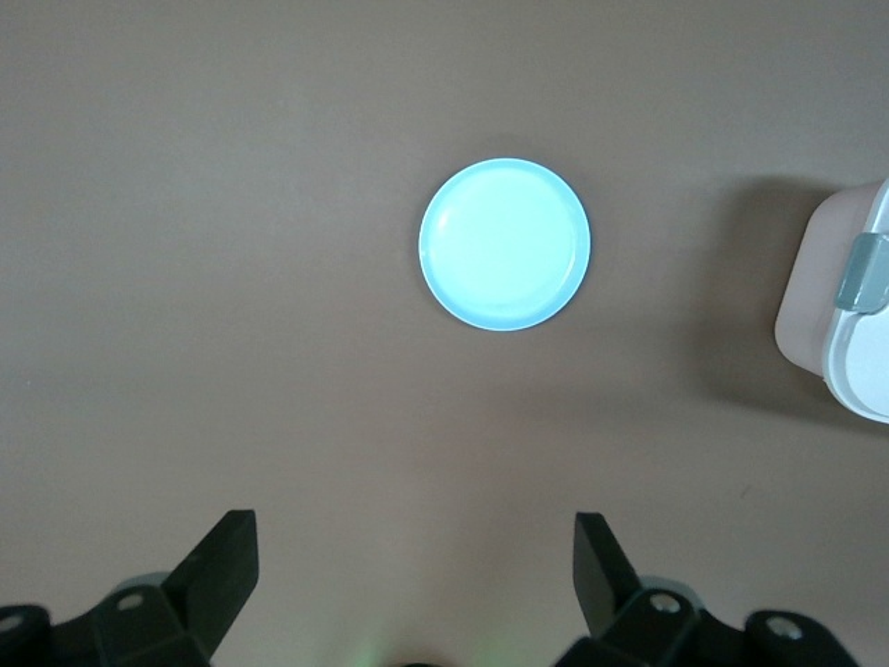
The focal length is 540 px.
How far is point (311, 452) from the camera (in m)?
0.66
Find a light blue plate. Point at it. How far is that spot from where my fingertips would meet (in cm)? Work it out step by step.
Where the fingertips would meet: at (415, 543), depth ≈ 16.4 cm
Light blue plate: at (504, 229), depth ≈ 59.5 cm
Ahead = object depth - fingertip depth = 59.5 - 16.4 = 43.1 cm
Right of the fingertips ≈ 7.2 cm
Down from the fingertips ≈ -18.3 cm
Distance = sqrt(ahead^2 + right^2 + down^2) = sqrt(43.1^2 + 7.2^2 + (-18.3)^2) = 47.4 cm
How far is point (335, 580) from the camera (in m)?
0.69
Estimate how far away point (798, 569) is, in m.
0.65
